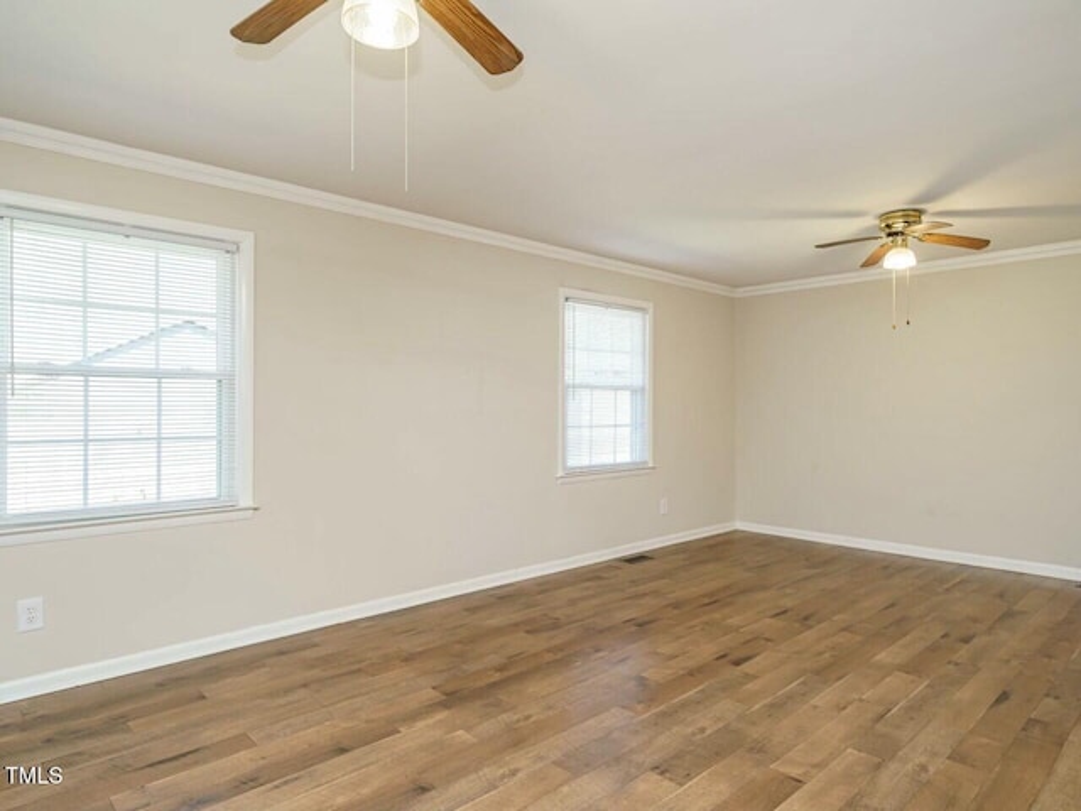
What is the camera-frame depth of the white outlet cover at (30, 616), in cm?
291.8
